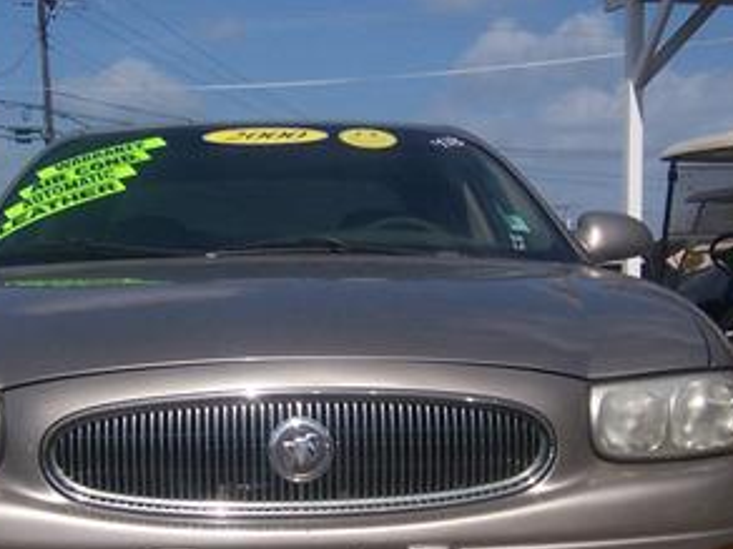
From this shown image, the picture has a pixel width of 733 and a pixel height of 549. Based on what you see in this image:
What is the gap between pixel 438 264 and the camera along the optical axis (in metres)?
4.00

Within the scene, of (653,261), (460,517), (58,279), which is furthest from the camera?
(653,261)

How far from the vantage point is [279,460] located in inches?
118

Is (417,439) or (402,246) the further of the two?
(402,246)

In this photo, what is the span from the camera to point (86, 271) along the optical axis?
12.9 feet

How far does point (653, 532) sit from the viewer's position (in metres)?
3.08

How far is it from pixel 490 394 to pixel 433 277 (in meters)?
0.70

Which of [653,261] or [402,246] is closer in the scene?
[402,246]

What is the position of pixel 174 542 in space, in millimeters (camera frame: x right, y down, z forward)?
(-365, 511, 2919)

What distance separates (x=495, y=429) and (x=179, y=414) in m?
0.63

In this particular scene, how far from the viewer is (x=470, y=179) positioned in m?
4.80

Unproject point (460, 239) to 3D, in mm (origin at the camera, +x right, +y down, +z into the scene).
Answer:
(266, -99, 4446)

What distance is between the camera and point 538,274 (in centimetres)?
390

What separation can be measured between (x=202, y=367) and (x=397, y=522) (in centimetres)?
50

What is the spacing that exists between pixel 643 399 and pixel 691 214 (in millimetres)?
7600

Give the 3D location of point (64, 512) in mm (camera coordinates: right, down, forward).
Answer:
(-585, 461, 2957)

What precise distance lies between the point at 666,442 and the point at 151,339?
1.07 meters

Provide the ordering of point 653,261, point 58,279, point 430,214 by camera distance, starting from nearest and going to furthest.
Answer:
point 58,279, point 430,214, point 653,261

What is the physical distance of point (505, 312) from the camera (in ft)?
11.2

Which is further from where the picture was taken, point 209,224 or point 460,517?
point 209,224

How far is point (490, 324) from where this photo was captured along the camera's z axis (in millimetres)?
3310

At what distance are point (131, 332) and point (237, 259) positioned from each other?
2.95 feet

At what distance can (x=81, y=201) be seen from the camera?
4.57 meters
